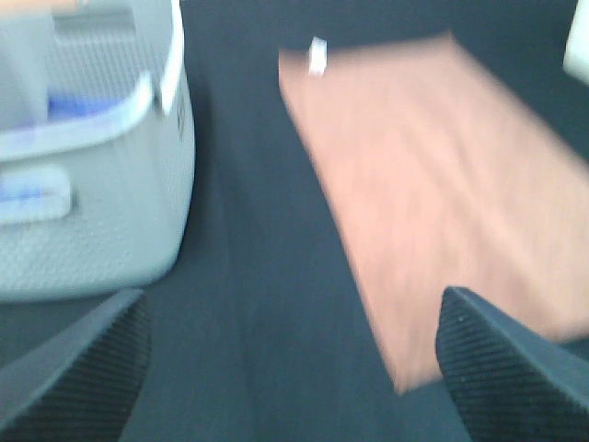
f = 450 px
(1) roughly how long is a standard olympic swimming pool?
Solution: an olympic swimming pool is 50 metres long.
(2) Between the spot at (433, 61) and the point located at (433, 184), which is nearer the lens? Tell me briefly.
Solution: Looks like the point located at (433, 184).
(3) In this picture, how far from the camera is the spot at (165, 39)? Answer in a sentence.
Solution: The camera is 60.7 centimetres from the spot at (165, 39).
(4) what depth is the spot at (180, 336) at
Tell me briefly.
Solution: Roughly 42.6 centimetres from the viewpoint.
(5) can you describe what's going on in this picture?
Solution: it's a blurry view of a dark surface with a flat, pinkish-orange piece of what looks like cloth on the right and a pale grey container on the left. there's something blue inside the container, and the dark tips of a gripper show at the bottom corners.
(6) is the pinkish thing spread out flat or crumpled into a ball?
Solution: it's lying spread out flat.
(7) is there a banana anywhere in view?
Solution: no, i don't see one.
